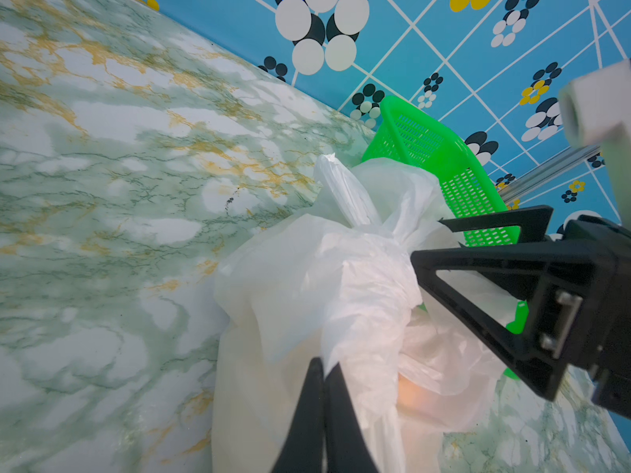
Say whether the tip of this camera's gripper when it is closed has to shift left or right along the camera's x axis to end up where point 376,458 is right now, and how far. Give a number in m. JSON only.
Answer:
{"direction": "right", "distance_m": 0.020}

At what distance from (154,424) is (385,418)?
15.2 cm

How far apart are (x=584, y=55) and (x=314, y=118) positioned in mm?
541

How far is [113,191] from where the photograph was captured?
0.710ft

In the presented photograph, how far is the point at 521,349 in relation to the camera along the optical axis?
129 millimetres

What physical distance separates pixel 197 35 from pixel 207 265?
32.0cm

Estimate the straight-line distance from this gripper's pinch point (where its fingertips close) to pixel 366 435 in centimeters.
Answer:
2.8

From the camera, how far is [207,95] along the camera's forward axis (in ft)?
1.046

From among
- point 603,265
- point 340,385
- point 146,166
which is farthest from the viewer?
point 146,166

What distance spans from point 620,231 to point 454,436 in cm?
26.4

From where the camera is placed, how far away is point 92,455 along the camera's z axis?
0.511 ft

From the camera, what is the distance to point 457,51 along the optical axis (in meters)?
0.451

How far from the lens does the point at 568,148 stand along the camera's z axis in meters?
0.664

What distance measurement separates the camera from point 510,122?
1.939 feet

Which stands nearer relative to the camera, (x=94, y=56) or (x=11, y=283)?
(x=11, y=283)

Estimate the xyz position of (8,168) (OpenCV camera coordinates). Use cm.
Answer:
(-21.2, -4.5, 18.7)

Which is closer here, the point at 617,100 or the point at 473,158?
the point at 617,100

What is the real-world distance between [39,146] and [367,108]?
1.616 ft

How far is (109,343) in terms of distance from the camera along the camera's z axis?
0.178 m

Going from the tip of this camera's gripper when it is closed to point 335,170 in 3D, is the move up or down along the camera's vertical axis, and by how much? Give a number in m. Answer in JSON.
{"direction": "up", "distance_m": 0.082}

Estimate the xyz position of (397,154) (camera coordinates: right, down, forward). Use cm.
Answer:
(11.0, -10.3, 34.4)

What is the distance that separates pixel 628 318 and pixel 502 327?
0.149ft

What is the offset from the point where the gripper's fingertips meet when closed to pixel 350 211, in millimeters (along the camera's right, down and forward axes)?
(18, -59, 52)

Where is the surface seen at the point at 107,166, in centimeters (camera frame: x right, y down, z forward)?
(-17.3, -5.6, 22.1)

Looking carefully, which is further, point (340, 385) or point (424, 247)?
point (424, 247)

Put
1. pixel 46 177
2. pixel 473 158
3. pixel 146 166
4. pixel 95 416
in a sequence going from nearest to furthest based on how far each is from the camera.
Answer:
1. pixel 95 416
2. pixel 46 177
3. pixel 146 166
4. pixel 473 158

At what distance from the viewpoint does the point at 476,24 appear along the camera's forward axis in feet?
1.366
